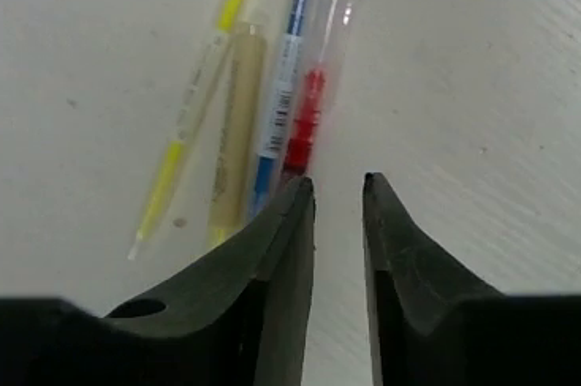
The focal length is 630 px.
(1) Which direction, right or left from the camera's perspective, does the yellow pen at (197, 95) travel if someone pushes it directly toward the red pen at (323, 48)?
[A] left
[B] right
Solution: B
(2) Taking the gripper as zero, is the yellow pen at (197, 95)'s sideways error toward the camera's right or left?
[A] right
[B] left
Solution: B
